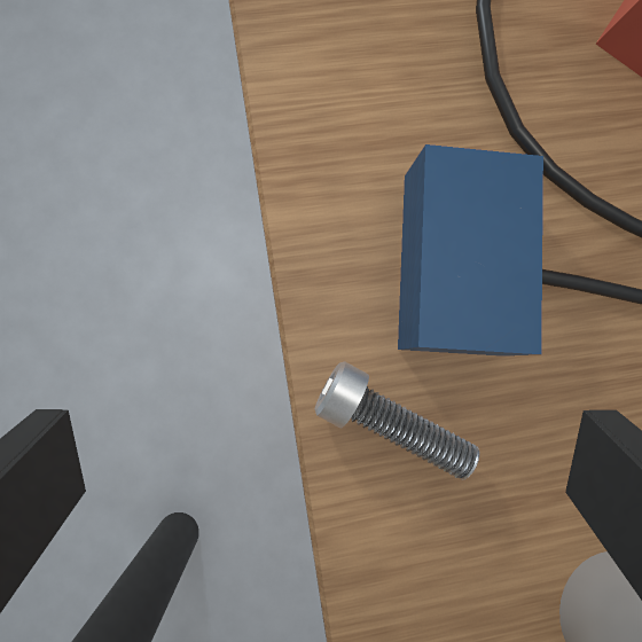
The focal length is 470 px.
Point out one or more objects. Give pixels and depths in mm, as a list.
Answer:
- block (471, 252): 183 mm
- bolt (393, 422): 187 mm

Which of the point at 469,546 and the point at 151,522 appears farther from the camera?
the point at 151,522

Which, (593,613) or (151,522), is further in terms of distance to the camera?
(151,522)

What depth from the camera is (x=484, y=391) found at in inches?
8.26

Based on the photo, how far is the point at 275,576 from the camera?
1020 mm

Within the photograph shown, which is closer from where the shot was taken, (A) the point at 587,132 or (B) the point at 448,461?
(B) the point at 448,461

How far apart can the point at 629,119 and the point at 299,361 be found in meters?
0.201

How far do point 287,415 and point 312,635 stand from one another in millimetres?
476

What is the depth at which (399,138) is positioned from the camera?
0.217 meters

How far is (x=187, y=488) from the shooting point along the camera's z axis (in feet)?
3.347

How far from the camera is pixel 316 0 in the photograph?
220mm

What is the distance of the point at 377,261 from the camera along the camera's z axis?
21.1 centimetres

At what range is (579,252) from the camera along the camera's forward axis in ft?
0.723

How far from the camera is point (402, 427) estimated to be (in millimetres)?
186

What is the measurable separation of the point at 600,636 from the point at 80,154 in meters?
1.214

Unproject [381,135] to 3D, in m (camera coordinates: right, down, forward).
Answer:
(0.028, -0.086, 0.217)

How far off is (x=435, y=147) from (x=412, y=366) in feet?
0.302

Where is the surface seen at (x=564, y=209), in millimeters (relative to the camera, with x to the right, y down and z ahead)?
(116, -53, 222)
